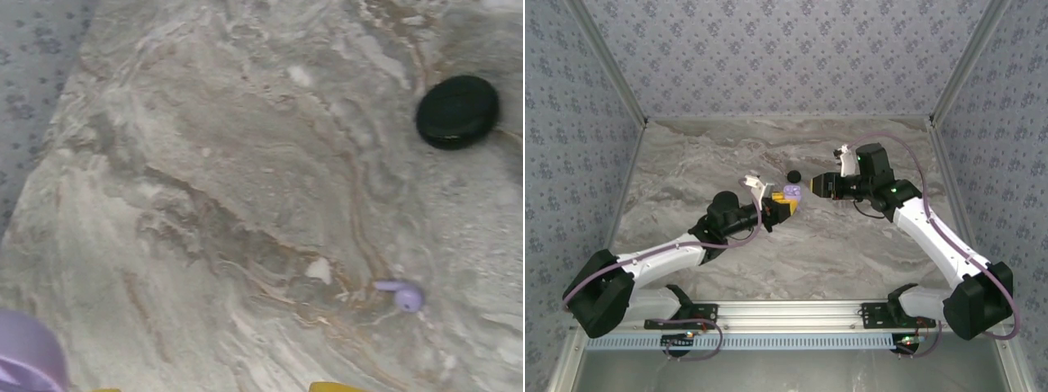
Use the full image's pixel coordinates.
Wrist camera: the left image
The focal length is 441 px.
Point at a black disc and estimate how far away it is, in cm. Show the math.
Location: (457, 111)
Edge pixels: (457, 75), (457, 149)
Span in pixels = 149 - 75 = 74 px
Physical span ≈ 4.8 cm
Depth = focal length × physical span / span in pixels = 441 × 4.8 / 74 = 28.6 cm
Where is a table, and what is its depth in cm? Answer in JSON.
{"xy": [243, 194], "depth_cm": 39.6}
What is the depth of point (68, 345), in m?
0.503
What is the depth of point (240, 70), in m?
0.441
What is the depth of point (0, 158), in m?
0.701
